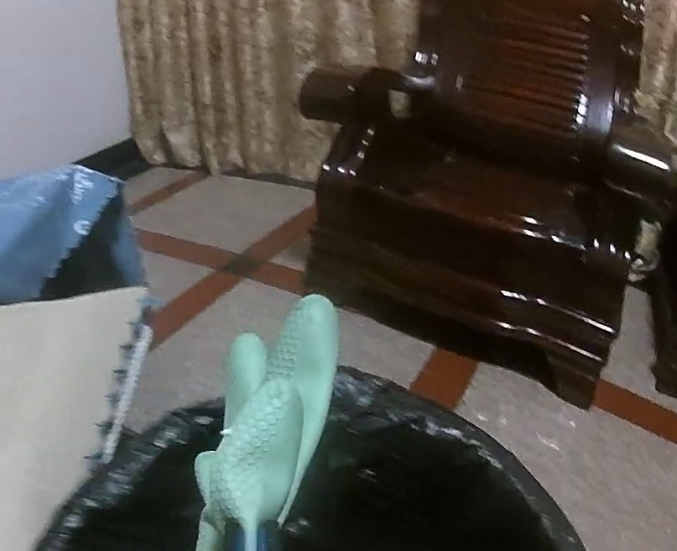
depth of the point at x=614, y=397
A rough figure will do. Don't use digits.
forty-four inches
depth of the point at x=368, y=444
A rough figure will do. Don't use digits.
thirteen inches
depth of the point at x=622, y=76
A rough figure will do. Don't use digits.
fifty inches
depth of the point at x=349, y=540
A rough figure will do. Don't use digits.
thirteen inches
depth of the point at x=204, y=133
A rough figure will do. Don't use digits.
ninety-one inches
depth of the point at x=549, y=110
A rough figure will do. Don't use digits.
fifty-five inches
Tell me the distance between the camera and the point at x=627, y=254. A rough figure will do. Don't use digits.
thirty-seven inches
